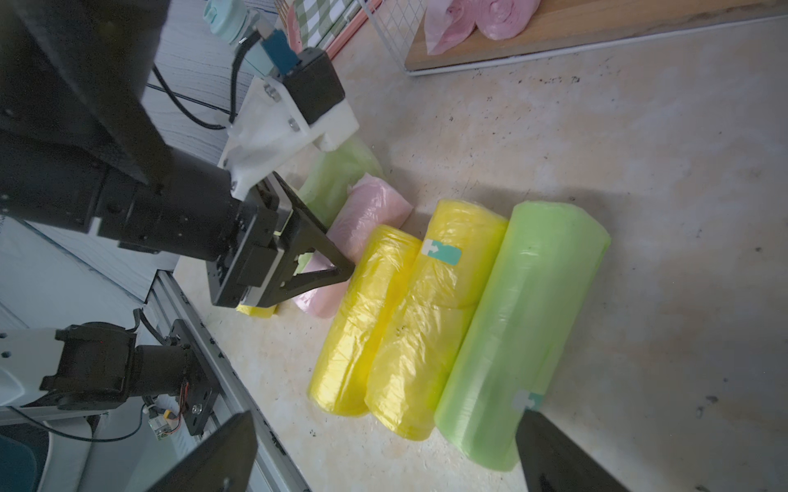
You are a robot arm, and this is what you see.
Operator: What gripper opening do I need for the yellow roll located at (431, 318)? Answer in millimetres.
Robot: 43
Operator: The green roll located at (556, 243) is how far from the camera? Answer in millimetres.
Robot: 132
Operator: What size is the green roll located at (556, 243) along its longest edge? Answer in millimetres.
Robot: 123
Operator: Which is the more distant of the green-white checkered cloth located at (324, 17) and the separate pink roll located at (502, 16)?
Robot: green-white checkered cloth
